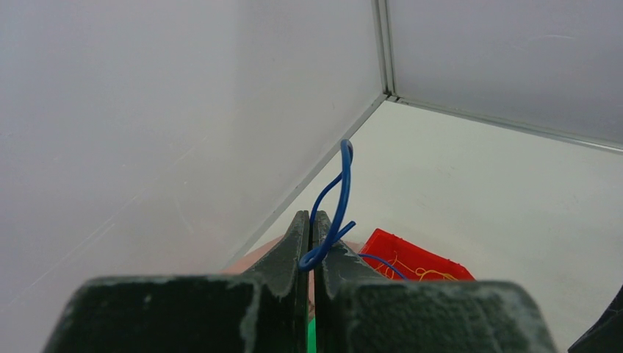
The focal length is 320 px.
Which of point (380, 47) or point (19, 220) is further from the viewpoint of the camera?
point (380, 47)

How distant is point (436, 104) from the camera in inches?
32.70

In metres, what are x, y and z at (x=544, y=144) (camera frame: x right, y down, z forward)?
(0.454, -0.065, 0.626)

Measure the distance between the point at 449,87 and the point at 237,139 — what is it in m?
0.540

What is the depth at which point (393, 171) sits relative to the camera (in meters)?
0.682

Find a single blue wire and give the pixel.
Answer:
(344, 187)

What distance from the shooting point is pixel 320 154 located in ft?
2.531

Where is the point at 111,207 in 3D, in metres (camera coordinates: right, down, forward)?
(-0.289, 0.043, 0.444)

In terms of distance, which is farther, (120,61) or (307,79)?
(307,79)

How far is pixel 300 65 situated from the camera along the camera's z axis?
63.0 cm

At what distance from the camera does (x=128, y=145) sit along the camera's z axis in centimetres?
43.5

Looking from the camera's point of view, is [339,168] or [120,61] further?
[339,168]

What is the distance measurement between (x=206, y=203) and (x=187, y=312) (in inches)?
22.28

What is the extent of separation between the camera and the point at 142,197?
0.474 m

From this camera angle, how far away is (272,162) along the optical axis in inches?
25.86

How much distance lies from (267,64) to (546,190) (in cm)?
54.5

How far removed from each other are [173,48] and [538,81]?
0.686 metres

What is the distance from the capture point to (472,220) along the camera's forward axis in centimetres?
56.0
